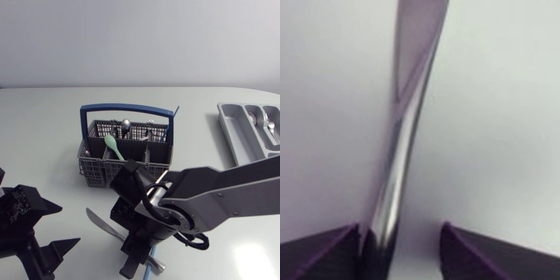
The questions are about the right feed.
- camera-to-knife @ (421,37) distance: 4.9 inches.
- the surface at (364,55) z-depth: 4.8 inches.
- the surface at (432,220) depth (from camera): 4.6 inches.
- distance the knife @ (421,37) to the surface at (306,6): 1.5 inches.
- Euclidean distance the surface at (380,266) to the surface at (355,131): 1.6 inches.
- the surface at (364,55) ↔ the surface at (432,220) distance: 2.1 inches.
- the surface at (355,131) z-depth: 4.7 inches.
